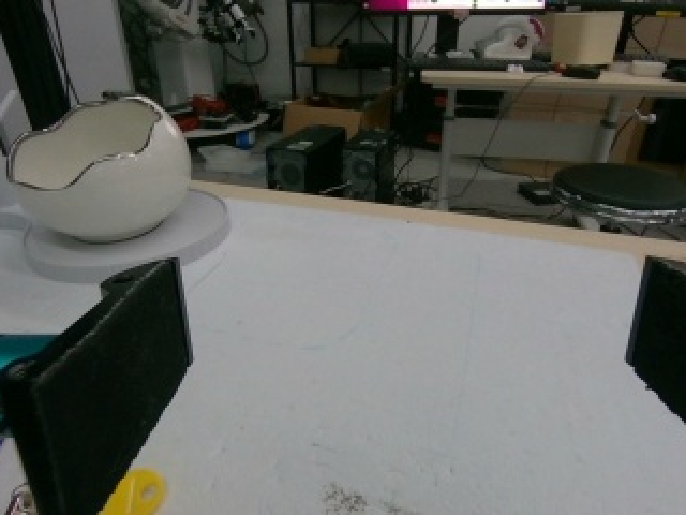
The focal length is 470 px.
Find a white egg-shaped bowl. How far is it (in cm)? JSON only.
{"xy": [101, 166], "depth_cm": 32.4}
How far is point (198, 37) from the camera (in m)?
2.842
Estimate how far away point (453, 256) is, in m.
0.387
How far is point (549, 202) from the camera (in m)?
2.106
